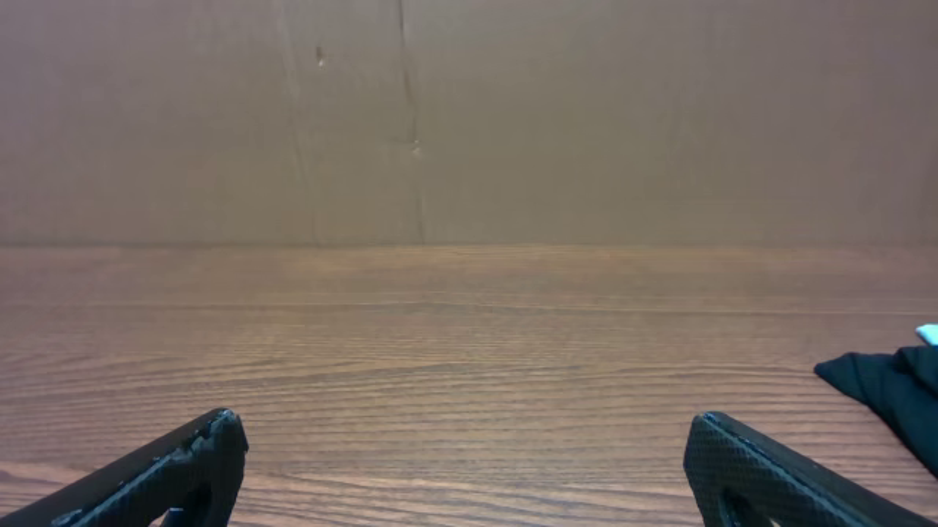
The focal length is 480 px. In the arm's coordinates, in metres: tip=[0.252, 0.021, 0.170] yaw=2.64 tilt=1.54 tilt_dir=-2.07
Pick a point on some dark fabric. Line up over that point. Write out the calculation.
Dark fabric: pixel (890, 381)
Where the gripper would land: below the image
Error right in the image ≈ 0.296 m
Error up in the image ≈ 0.196 m
Image right, in the arm's axes = (cos(yaw), sin(yaw)) = (cos(2.64), sin(2.64)) = (-0.877, 0.481)
Image up, in the arm's axes = (-sin(yaw), cos(yaw)) = (-0.481, -0.877)
Move = error right * image right + error up * image up = 0.296 * (-0.877, 0.481) + 0.196 * (-0.481, -0.877) = (-0.354, -0.030) m
New position = tip + move = (0.252, 0.021) + (-0.354, -0.030) = (-0.102, -0.009) m
Distance to move = sqrt((-0.354)^2 + (-0.030)^2) = 0.355 m
Lined up already (within 0.02 m)? 0.355 >= 0.02, so no
